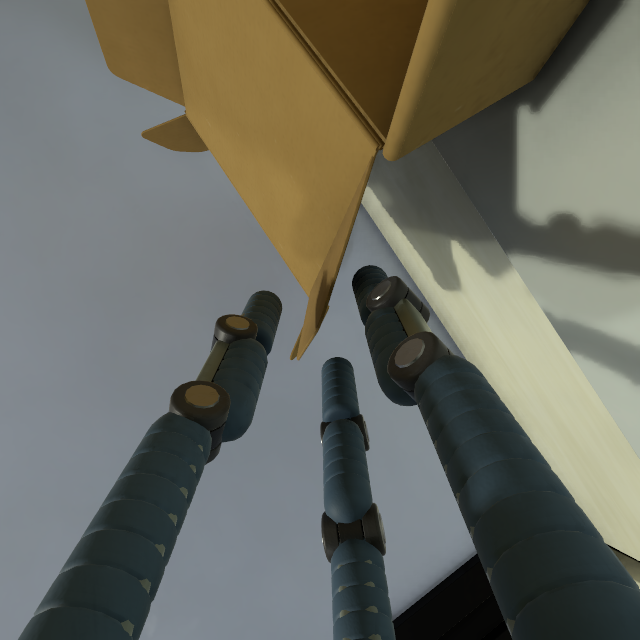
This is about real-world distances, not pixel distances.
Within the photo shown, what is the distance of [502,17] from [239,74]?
12.5cm

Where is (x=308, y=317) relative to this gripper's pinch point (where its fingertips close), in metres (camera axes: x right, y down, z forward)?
(-0.008, -0.007, 0.037)

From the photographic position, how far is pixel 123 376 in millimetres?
342

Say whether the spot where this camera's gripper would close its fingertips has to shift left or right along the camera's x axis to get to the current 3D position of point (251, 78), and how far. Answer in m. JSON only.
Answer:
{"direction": "left", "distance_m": 0.032}

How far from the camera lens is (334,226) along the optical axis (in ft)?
0.560

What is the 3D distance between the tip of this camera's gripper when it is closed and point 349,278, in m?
0.211

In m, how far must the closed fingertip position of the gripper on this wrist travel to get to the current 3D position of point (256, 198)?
0.113

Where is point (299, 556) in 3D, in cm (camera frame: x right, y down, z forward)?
(-1.8, 20.8, 33.6)

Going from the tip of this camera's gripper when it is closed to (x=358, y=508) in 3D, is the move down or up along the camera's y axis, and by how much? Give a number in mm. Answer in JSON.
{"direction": "down", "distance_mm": 52}

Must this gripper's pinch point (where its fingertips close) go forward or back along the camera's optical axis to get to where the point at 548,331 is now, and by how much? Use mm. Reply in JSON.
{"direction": "forward", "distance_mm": 74}

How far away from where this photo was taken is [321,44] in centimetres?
12.6

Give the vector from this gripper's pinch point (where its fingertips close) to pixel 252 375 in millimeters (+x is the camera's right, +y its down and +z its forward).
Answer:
(-22, 11, -51)

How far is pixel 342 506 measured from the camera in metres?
0.117

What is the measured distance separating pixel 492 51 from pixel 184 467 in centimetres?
12.5

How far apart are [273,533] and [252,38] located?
13.87 inches

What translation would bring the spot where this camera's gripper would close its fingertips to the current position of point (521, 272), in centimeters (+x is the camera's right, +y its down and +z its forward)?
(9.8, -3.0, 2.3)

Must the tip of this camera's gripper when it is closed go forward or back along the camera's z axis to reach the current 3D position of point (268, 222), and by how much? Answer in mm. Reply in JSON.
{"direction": "forward", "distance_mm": 71}

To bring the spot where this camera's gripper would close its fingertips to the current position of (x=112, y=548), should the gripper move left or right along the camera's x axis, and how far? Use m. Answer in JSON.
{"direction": "left", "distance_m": 0.036}

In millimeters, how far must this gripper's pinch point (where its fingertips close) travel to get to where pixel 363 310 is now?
35

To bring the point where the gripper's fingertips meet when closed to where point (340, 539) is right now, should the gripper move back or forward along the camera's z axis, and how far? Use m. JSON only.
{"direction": "back", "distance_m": 0.052}
